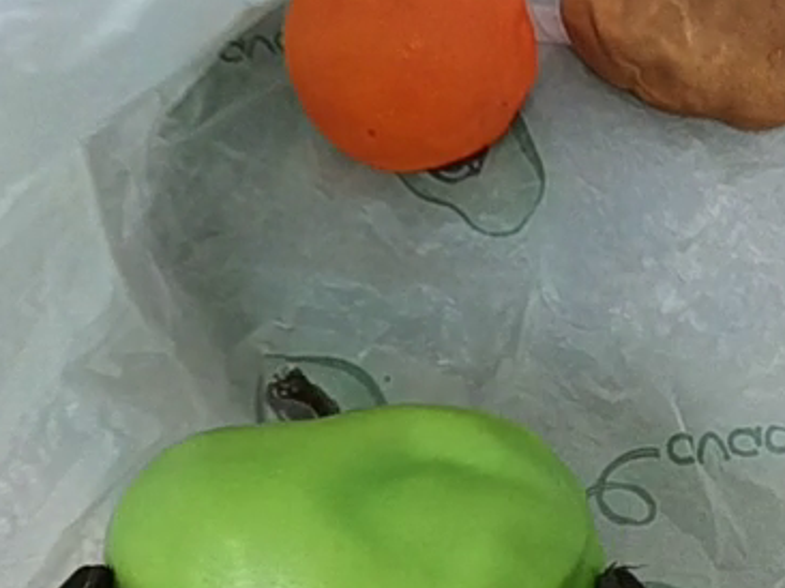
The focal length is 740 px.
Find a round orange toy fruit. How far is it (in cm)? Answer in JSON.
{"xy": [410, 56], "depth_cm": 18.6}
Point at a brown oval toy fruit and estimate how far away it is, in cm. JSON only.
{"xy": [683, 11], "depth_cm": 19.6}
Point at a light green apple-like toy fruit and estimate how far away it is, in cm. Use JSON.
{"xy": [367, 580], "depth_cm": 7.2}
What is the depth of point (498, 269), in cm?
21.8
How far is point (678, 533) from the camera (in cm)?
17.7
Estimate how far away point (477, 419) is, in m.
0.095
